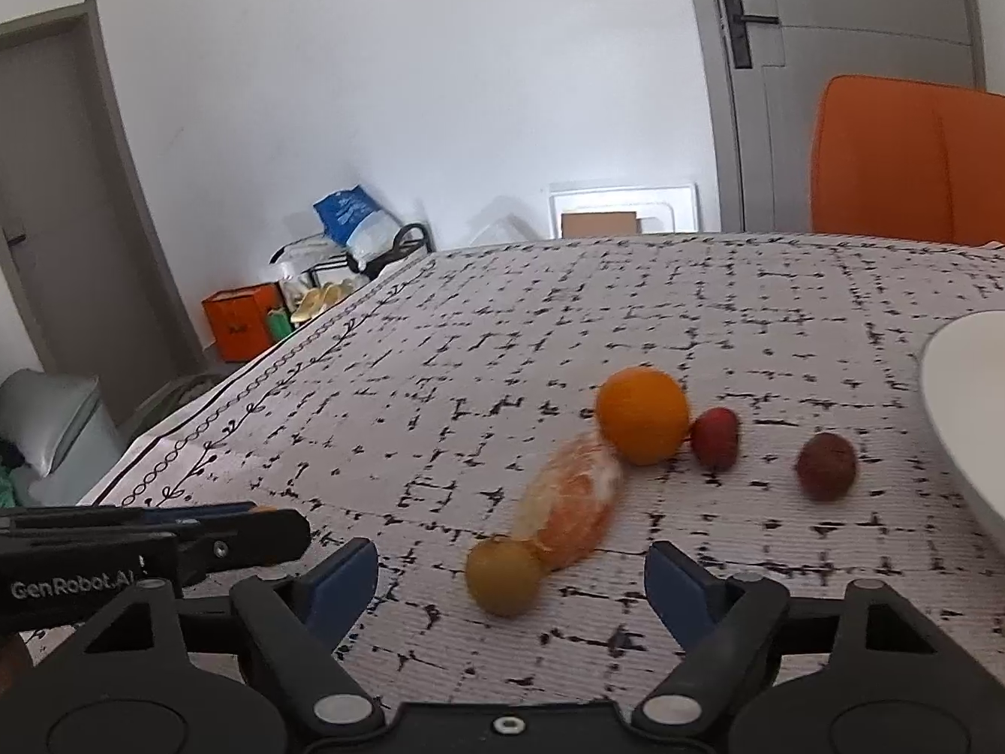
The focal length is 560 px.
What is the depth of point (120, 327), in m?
2.138
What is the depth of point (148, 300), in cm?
226.8
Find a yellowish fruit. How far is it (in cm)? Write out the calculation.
Location: (503, 570)
Endpoints: (496, 615), (512, 539)
Size in the image = sqrt((512 - 496)**2 + (615 - 539)**2) = 78 px
True size ~ 2.6 cm
Distance = focal length * true size / size in the image = 560 * 2.6 / 78 = 18.7 cm
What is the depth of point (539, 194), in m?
1.733
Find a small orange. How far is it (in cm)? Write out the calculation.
Location: (641, 404)
Endpoints: (628, 369), (659, 462)
Size in the image = sqrt((659 - 628)**2 + (462 - 369)**2) = 98 px
True size ~ 3.9 cm
Distance = focal length * true size / size in the image = 560 * 3.9 / 98 = 22.3 cm
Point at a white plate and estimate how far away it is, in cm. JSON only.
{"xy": [991, 370], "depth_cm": 19.4}
